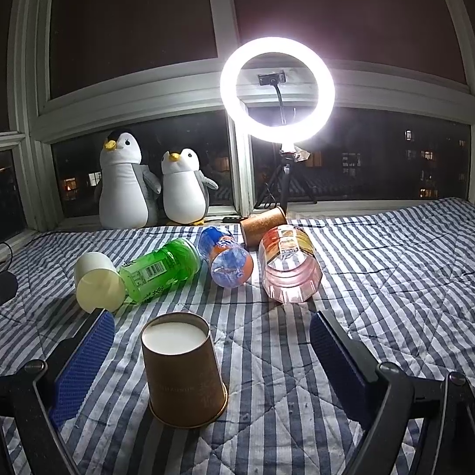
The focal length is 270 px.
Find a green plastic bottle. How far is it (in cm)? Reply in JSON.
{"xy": [155, 272], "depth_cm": 38.3}
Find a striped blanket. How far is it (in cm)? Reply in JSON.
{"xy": [438, 286], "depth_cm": 29.7}
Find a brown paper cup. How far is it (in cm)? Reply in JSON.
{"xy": [188, 396], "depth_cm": 17.9}
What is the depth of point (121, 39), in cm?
62.8
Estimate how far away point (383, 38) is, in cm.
52.3
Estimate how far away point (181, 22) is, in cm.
59.1
